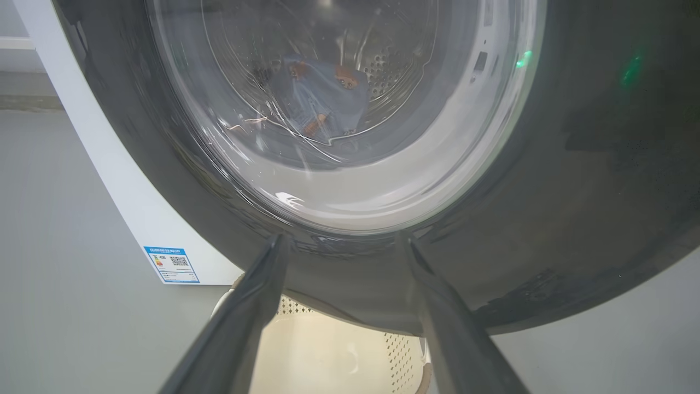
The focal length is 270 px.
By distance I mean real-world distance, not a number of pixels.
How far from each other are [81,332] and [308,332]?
0.39 meters

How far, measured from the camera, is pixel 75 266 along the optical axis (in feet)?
1.72

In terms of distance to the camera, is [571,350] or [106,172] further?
[571,350]

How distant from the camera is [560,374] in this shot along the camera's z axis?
1.521 ft

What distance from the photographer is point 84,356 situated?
40.9 centimetres

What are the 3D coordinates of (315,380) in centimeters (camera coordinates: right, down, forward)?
(-5.7, 31.4, 43.4)

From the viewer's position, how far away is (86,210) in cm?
62.8

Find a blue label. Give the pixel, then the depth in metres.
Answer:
(173, 264), 0.459 metres

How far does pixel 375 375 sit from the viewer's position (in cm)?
44.9

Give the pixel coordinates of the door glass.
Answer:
[323,102]

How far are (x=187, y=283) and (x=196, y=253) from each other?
100mm

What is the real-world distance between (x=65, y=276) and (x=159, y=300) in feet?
0.69

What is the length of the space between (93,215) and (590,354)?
3.700 ft

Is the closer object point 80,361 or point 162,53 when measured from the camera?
point 162,53

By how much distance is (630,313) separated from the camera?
0.58 m

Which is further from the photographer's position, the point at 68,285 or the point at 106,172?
the point at 68,285

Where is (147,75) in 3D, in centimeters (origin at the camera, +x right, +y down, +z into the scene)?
(-20.7, -11.8, 26.4)

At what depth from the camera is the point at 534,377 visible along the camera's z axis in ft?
1.49

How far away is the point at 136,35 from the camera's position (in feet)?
0.82
